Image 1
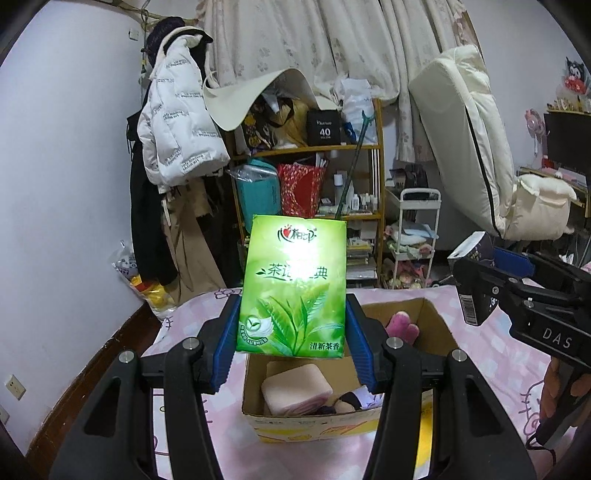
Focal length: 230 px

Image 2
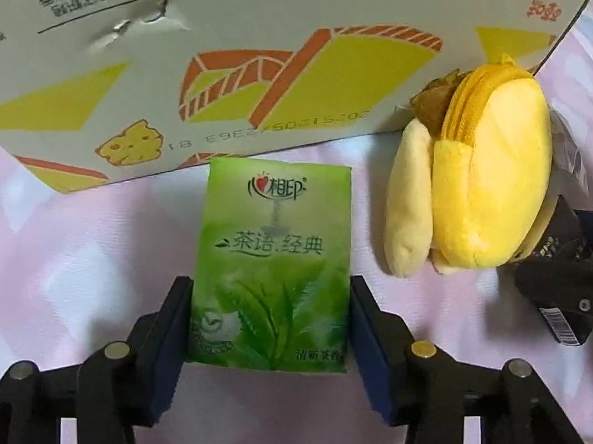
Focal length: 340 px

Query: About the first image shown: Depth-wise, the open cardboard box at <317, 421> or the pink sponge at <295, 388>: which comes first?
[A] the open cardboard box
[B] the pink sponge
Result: A
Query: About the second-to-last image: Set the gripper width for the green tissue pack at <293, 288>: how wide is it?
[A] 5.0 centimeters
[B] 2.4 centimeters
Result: A
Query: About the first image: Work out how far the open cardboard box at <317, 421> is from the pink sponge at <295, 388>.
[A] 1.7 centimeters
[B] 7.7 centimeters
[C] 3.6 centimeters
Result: B
